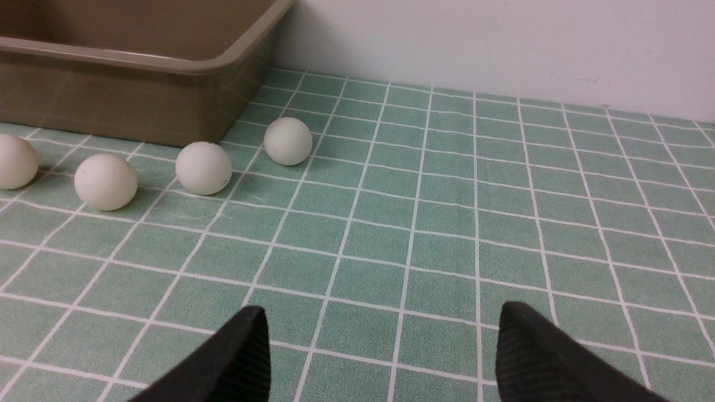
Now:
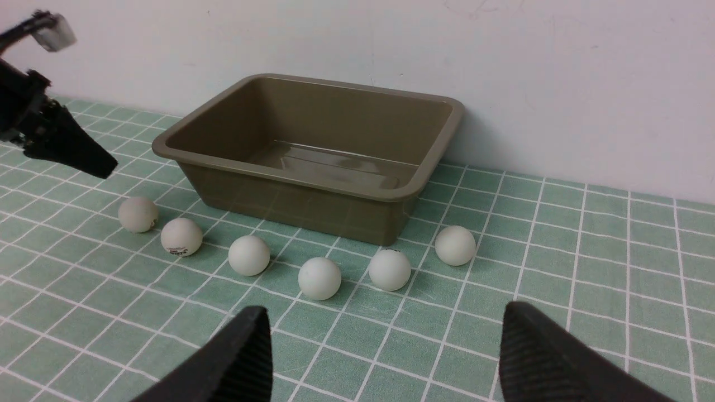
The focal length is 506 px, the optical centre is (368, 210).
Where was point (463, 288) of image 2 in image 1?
[299, 187]
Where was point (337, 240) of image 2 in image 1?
[140, 146]
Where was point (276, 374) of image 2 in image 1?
[37, 299]
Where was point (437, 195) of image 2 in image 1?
[271, 100]
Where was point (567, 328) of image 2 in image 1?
[415, 218]
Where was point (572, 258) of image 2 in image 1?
[418, 153]
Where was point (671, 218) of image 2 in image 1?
[515, 114]
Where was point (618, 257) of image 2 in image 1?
[465, 150]
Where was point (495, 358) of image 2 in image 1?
[333, 254]
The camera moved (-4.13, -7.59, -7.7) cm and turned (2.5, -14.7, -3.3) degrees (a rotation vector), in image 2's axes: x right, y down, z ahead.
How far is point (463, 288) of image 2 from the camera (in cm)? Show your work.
In image 1: (299, 187)
Lens distortion: small
Corrected for the turn = (299, 187) rotated by (-2.5, 14.7, 3.3) degrees = (430, 209)
Shift in y = 209 - 288 = -79 px
Pixels from centre = 209 - 210 = -1 px
Depth = (focal length * move down - pixels from centre * move ahead) / shift = (506 * (-7.59) - (-1) * (-7.7)) / (-79) = (-3840.54 - 7.7) / (-79) = -3848.24 / (-79) = 48.7 cm
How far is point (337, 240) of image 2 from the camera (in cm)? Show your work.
In image 1: (140, 146)
Lens distortion: small
Corrected for the turn = (140, 146) rotated by (-2.5, 14.7, 3.3) degrees = (286, 164)
Shift in y = 164 - 240 = -76 px
Pixels from centre = 164 - 210 = -46 px
Depth = (focal length * move down - pixels from centre * move ahead) / shift = (506 * (-7.59) - (-46) * (-7.7)) / (-76) = (-3840.54 - 354.2) / (-76) = -4194.74 / (-76) = 55.2 cm
